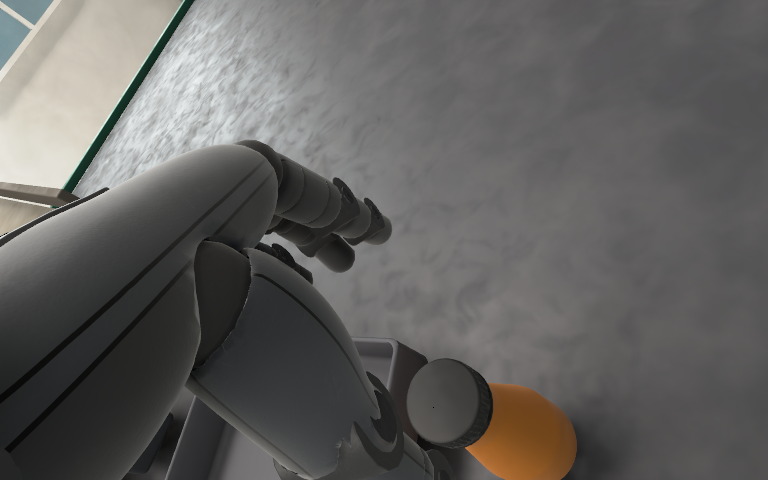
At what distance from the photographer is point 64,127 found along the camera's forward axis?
12.454 ft

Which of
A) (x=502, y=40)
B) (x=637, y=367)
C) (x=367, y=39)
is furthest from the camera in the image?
(x=367, y=39)

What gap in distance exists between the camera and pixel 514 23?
482 millimetres

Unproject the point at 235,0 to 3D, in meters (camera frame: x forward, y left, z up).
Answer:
(1.065, 0.343, 0.553)

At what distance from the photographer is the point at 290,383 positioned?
0.086 metres

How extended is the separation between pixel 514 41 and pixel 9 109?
14.257 feet

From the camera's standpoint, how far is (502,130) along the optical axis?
1.389ft

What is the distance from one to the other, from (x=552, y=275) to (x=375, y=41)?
1.428 ft

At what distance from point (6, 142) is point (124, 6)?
153.5cm

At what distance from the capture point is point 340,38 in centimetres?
68.6

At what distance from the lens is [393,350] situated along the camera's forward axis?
0.989ft

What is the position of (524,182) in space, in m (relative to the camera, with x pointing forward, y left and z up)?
(0.384, -0.117, 0.048)

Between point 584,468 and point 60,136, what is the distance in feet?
15.023

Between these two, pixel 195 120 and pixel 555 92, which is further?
pixel 195 120

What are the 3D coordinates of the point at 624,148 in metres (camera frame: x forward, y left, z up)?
(0.347, -0.181, 0.069)

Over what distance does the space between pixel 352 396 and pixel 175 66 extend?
1195 mm

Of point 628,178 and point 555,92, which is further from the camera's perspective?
point 555,92

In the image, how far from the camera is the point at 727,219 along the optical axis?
286 millimetres

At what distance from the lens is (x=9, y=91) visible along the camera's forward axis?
3.510 m

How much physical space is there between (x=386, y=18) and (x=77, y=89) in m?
4.209

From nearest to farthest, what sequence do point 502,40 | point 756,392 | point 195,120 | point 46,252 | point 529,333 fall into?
point 46,252 → point 756,392 → point 529,333 → point 502,40 → point 195,120

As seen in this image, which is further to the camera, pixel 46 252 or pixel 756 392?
pixel 756 392

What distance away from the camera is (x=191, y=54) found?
41.94 inches
